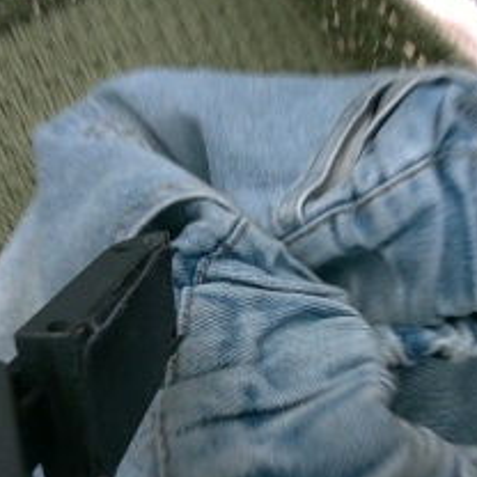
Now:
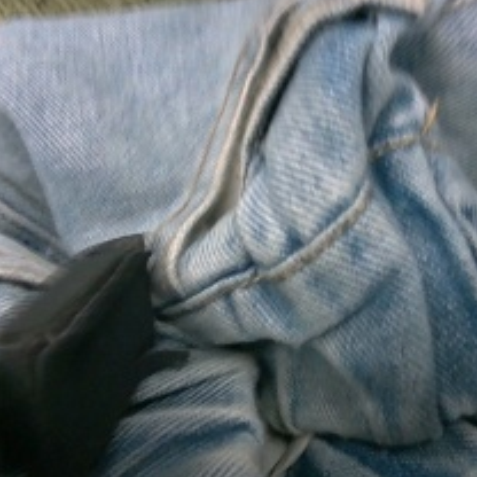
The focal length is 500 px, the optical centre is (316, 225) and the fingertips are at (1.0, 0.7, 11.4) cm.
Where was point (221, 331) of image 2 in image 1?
[323, 247]
